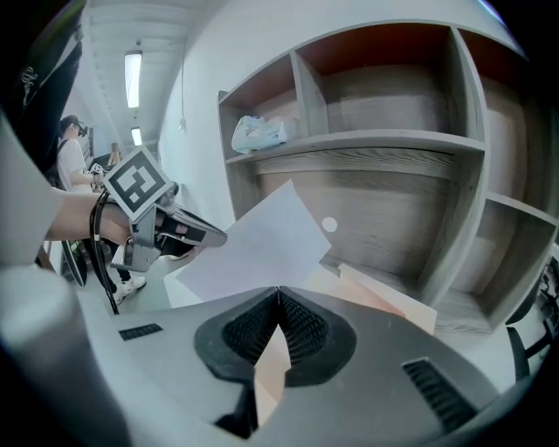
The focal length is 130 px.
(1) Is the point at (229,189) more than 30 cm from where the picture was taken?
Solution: Yes
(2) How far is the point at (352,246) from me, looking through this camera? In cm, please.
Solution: About 37.0 cm
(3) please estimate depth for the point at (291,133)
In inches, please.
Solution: About 10.1 in
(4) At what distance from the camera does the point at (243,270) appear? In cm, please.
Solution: About 23.0 cm
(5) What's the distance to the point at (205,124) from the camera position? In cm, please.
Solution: About 68.8 cm
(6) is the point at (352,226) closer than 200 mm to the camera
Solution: No
